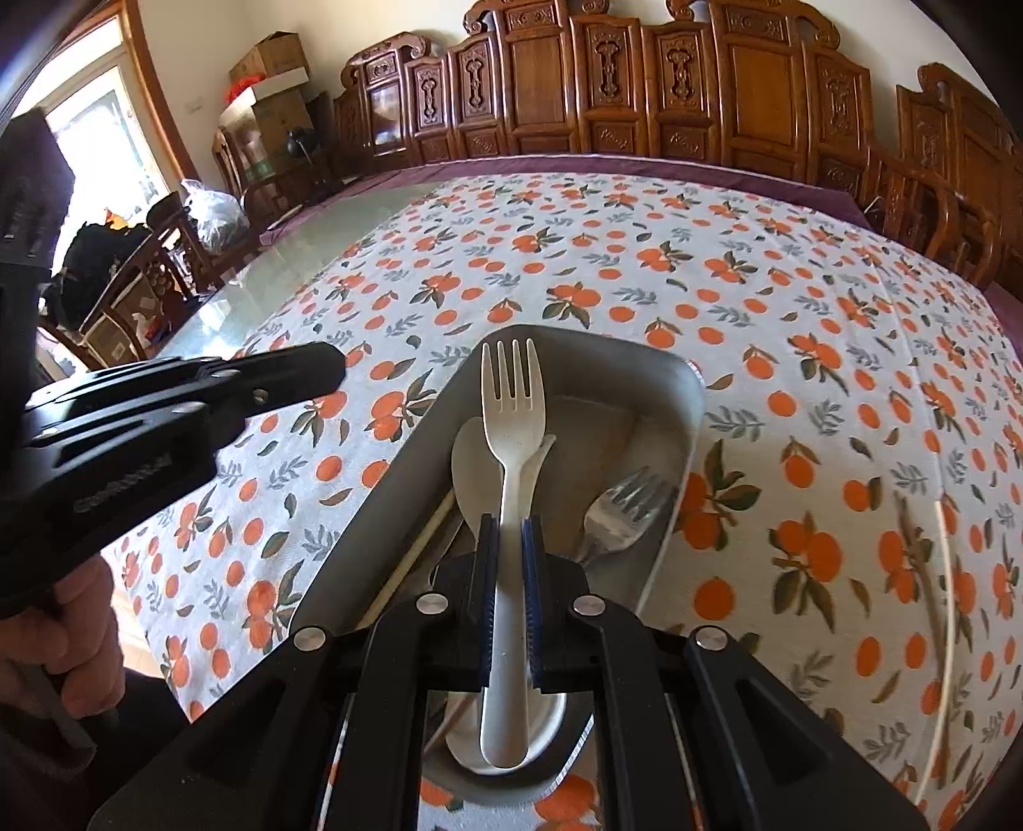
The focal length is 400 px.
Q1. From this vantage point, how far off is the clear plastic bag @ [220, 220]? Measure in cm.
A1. Around 120.5 centimeters.

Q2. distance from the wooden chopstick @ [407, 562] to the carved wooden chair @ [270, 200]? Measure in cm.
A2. They're about 177.6 centimeters apart.

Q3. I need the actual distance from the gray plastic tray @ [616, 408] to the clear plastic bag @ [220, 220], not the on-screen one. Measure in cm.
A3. 190.0 centimeters or so.

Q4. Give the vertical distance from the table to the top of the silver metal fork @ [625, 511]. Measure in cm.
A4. It reaches 1.9 centimeters.

